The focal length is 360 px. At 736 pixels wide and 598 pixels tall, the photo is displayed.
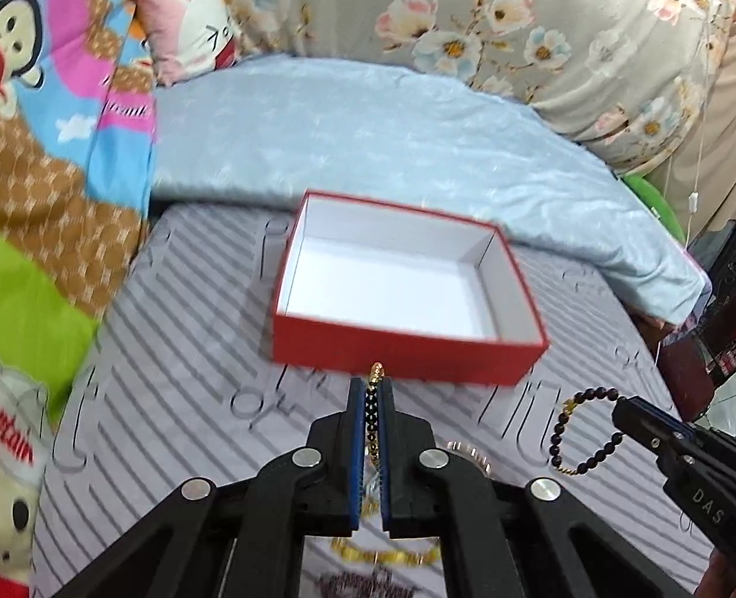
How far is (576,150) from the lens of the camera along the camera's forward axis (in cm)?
100.2

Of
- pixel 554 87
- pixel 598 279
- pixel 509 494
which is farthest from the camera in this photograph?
pixel 554 87

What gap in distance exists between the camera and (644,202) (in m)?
0.905

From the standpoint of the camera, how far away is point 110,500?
0.575 feet

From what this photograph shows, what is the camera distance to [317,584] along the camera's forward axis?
17.9 centimetres

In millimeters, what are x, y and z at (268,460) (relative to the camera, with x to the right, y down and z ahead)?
(-71, 116, 234)

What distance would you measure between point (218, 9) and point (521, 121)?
983 mm

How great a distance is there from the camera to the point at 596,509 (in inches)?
9.36

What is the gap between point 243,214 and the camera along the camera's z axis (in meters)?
0.423

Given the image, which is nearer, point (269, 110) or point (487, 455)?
point (487, 455)

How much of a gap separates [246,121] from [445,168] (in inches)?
13.81

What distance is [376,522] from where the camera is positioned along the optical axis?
0.218 metres

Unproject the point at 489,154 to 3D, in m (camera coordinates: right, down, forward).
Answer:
(0.253, -0.299, 0.678)

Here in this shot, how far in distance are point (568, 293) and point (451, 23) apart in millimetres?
930

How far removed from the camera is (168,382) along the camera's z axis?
253mm

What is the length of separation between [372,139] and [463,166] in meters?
0.166

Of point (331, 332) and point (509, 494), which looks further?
point (331, 332)

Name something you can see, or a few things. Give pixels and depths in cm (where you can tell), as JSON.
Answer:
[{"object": "cartoon-print blanket", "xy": [19, 177]}, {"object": "rose-gold bangle", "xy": [470, 453]}, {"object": "bead bracelet", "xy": [575, 435]}, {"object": "thin gold chain bracelet", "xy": [372, 417]}, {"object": "purple chain", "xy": [365, 587]}, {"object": "folded blue quilt", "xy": [370, 136], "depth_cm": 59.1}]
